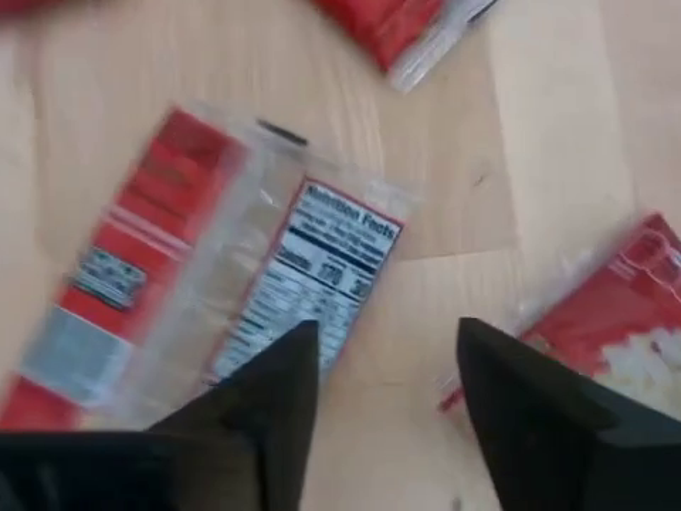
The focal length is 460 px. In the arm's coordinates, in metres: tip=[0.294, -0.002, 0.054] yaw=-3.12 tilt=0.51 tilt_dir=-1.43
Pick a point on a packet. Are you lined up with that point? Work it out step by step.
Packet: at (650, 331)
Spot straight below the gripper: (382, 333)
Gap right in the image: about 0.092 m
Gap up in the image: about 0.001 m
Image right, in the arm's axes = (cos(yaw), sin(yaw)) = (cos(-3.12), sin(-3.12)) = (-1.000, -0.022)
Image up, in the arm's axes = (-sin(yaw), cos(yaw)) = (0.022, -1.000)
Move = gap right * image right + gap up * image up = 0.092 * (-1.000, -0.022) + 0.001 * (0.022, -1.000) = (-0.092, -0.003) m
Target = tip + move = (0.294, -0.002) + (-0.092, -0.003) = (0.202, -0.005) m
Length of the move = sqrt((-0.092)^2 + (-0.003)^2) = 0.092 m
Lined up (within 0.02 m)? 0.092 >= 0.02, so no
